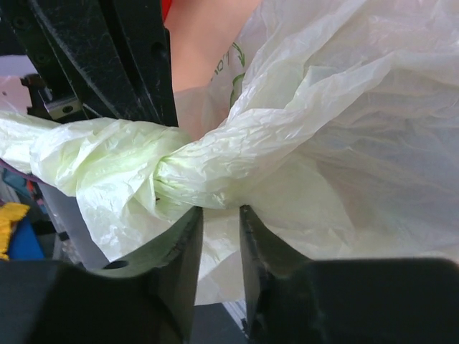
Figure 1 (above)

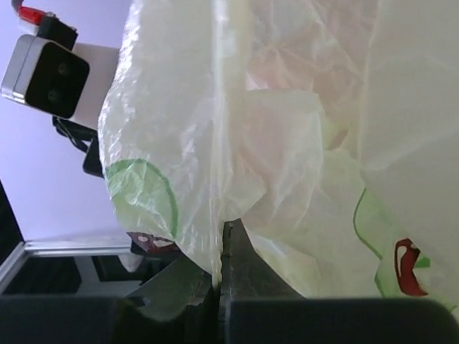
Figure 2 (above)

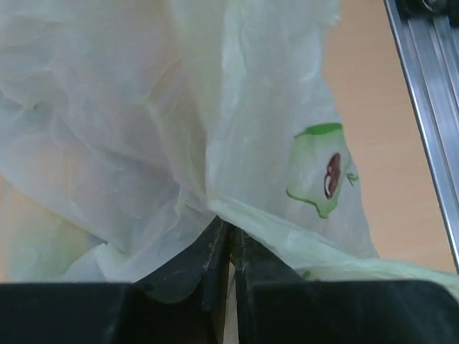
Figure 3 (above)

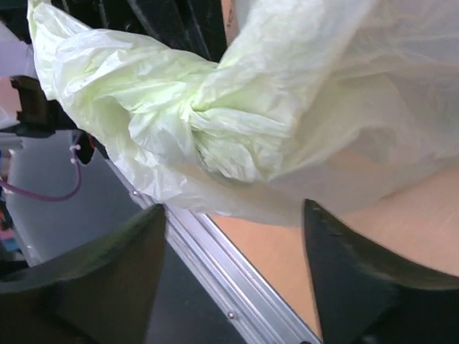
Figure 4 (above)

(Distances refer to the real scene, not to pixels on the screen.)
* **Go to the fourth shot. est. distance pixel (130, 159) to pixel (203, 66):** 5 centimeters
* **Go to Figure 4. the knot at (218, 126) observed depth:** 12 centimeters
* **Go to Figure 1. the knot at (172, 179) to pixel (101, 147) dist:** 4 centimeters
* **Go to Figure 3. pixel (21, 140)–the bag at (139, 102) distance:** 9 centimeters
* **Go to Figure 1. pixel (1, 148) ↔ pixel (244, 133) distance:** 13 centimeters
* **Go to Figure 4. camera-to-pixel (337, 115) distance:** 15 centimeters
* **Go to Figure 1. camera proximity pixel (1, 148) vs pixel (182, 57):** pixel (1, 148)
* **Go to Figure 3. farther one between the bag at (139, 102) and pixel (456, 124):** pixel (456, 124)
